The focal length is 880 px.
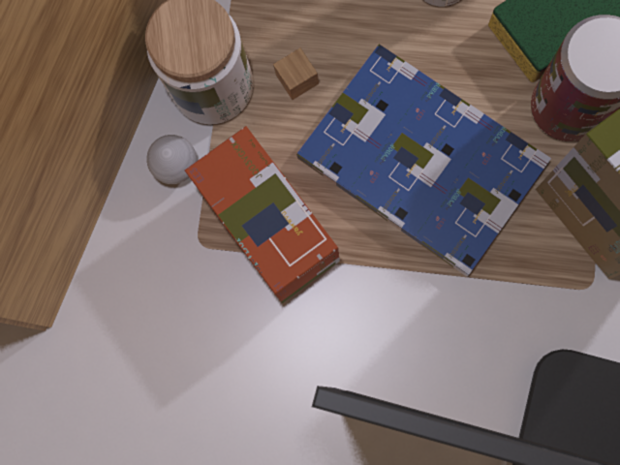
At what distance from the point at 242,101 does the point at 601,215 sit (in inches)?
12.27

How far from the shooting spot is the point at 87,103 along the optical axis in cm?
66.0

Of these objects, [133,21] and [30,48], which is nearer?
[30,48]

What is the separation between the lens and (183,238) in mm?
764

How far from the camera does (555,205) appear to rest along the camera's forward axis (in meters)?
0.736

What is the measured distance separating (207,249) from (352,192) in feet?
0.443

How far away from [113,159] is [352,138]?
0.207 metres

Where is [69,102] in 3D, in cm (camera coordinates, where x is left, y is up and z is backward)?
(17.3, 9.4, -62.8)

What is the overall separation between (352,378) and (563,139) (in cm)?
27.3

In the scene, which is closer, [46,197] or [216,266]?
[46,197]

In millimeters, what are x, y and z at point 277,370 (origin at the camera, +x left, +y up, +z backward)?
(27, -117, -740)

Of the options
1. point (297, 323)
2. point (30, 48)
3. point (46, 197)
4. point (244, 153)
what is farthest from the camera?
point (297, 323)

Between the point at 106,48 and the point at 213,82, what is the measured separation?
3.33 inches

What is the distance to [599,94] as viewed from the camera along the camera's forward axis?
64.4 cm

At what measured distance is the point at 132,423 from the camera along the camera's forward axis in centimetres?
73.8

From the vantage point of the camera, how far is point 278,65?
757 mm

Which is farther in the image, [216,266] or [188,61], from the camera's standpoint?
[216,266]

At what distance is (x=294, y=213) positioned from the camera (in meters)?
0.686

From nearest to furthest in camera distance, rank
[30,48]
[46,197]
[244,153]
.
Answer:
[30,48], [46,197], [244,153]

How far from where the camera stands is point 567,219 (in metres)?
0.733

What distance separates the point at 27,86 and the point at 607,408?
508 millimetres

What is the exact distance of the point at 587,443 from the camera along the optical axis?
708 millimetres

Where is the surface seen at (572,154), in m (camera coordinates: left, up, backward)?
(-0.190, 0.057, -0.635)
